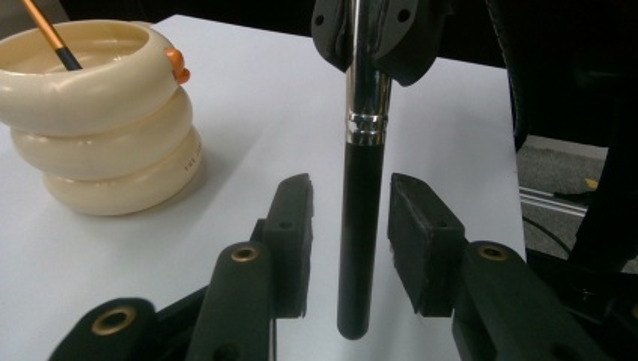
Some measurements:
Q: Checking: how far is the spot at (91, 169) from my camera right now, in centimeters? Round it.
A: 19 cm, roughly.
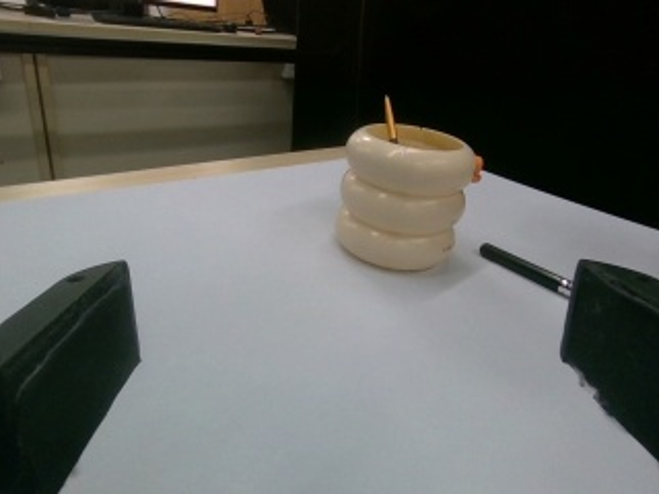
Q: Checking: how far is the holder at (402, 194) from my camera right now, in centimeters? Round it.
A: 34 cm, roughly.
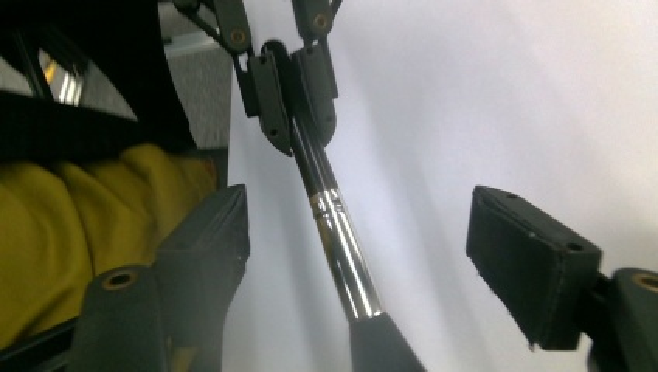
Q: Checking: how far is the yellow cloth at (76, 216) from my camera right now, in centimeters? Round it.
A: 27 cm, roughly.
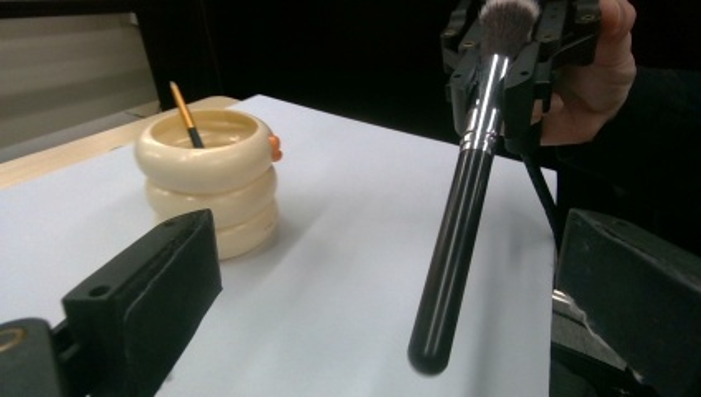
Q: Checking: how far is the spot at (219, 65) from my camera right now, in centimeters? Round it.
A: 141 cm, roughly.
